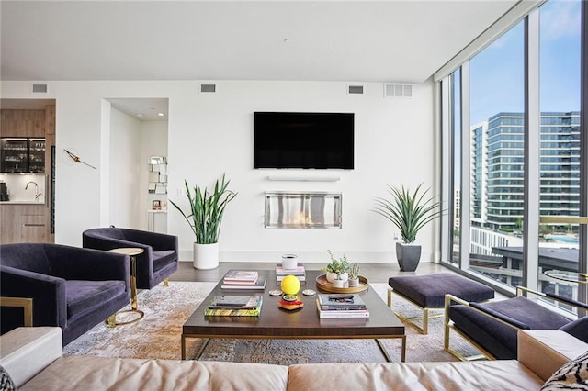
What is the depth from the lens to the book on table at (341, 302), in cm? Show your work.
Edge pixels: (317, 301), (363, 302)
Actual size across the line of sight ~ 27.9 cm
Apparent size = sqrt((363 - 317)**2 + (302 - 301)**2) = 46 px
Focal length ~ 320 px
Depth = focal length * actual size / apparent size = 320 * 27.9 / 46 = 194.1 cm
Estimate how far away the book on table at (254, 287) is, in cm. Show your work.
Edge pixels: (221, 284), (266, 284)
Actual size across the line of sight ~ 33.5 cm
Apparent size = 266 - 221 = 45 px
Depth = focal length * actual size / apparent size = 320 * 33.5 / 45 = 238.2 cm
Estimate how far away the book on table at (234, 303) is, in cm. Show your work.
Edge pixels: (211, 302), (259, 302)
Actual size across the line of sight ~ 29.7 cm
Apparent size = 259 - 211 = 48 px
Depth = focal length * actual size / apparent size = 320 * 29.7 / 48 = 198.0 cm
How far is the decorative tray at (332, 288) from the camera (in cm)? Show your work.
Edge pixels: (315, 283), (368, 285)
Actual size across the line of sight ~ 38.6 cm
Apparent size = sqrt((368 - 315)**2 + (285 - 283)**2) = 53 px
Depth = focal length * actual size / apparent size = 320 * 38.6 / 53 = 233.1 cm
